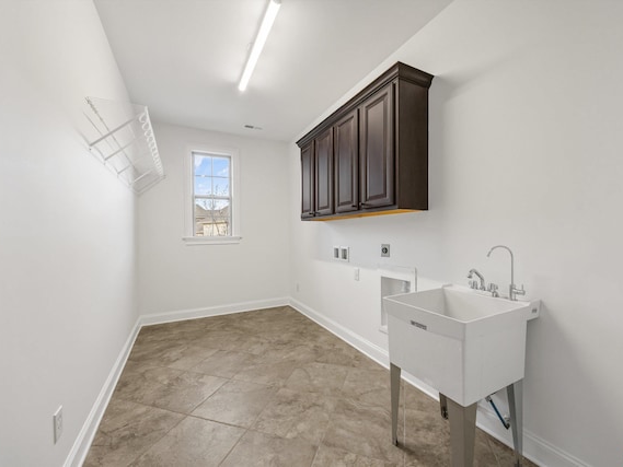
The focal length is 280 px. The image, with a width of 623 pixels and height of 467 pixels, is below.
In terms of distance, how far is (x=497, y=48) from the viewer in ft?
5.46

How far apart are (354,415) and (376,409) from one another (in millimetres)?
169

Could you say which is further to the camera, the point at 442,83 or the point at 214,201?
the point at 214,201

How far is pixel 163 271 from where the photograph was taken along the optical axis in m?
3.99

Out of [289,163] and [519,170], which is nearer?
[519,170]

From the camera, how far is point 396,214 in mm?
2446

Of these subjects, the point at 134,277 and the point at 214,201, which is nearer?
the point at 134,277

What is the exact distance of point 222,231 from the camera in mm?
4484

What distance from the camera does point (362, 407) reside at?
1.97m

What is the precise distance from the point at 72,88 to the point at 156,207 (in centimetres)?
258

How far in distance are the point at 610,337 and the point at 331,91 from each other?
3.00m

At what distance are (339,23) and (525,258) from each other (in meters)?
2.07

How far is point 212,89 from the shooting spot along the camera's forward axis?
3015 millimetres

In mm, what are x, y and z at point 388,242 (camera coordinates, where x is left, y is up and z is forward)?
(-707, -80, 2547)

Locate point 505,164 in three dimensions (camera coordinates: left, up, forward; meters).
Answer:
(-1.16, 0.41, 1.64)

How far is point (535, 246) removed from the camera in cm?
149

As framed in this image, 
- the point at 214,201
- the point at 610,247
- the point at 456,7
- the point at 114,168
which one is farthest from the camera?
the point at 214,201

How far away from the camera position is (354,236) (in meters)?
3.05

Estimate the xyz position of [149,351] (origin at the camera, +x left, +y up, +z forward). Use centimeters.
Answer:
(171, -125, 300)

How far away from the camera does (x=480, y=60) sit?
1764 mm

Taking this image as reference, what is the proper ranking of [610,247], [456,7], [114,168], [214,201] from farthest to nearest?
[214,201], [114,168], [456,7], [610,247]

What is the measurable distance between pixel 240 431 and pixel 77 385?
3.13 ft

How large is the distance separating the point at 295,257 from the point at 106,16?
134 inches
